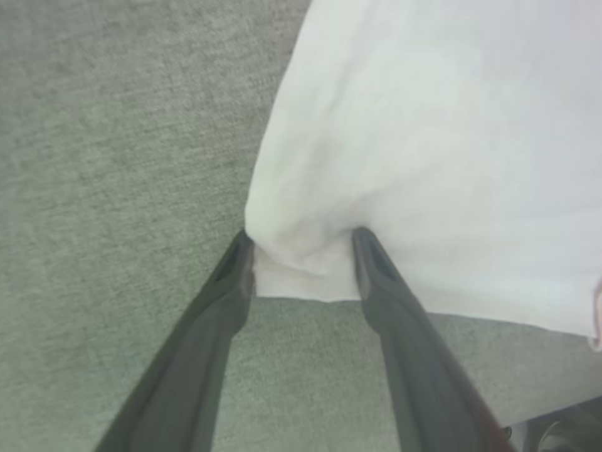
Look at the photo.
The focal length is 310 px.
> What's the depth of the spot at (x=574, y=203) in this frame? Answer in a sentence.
I'd say 0.096 metres.
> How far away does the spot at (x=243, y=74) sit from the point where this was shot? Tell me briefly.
0.084 metres.
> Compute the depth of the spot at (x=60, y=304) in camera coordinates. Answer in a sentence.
The camera is 0.102 metres from the spot at (x=60, y=304).
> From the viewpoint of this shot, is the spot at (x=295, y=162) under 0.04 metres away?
No
